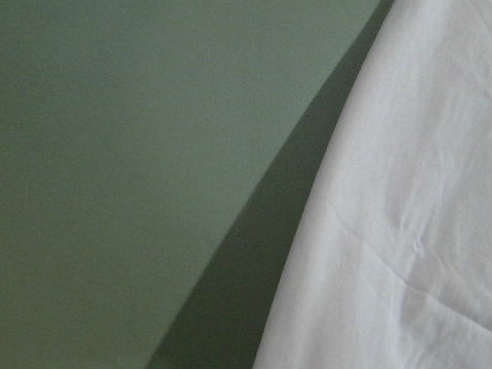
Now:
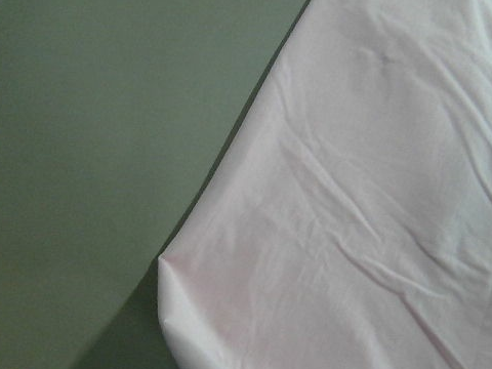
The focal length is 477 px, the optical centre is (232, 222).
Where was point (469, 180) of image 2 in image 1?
out of view
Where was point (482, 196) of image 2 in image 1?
out of view
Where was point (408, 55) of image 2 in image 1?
out of view
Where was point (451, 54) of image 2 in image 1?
out of view
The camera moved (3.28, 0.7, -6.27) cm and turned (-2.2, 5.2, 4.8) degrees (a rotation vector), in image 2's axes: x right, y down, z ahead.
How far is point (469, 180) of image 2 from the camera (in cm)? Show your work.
In image 1: out of view, so can't triangulate
Depth: about 33.5 cm
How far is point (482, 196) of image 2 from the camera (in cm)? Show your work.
In image 1: out of view, so can't triangulate
Depth: about 33.6 cm
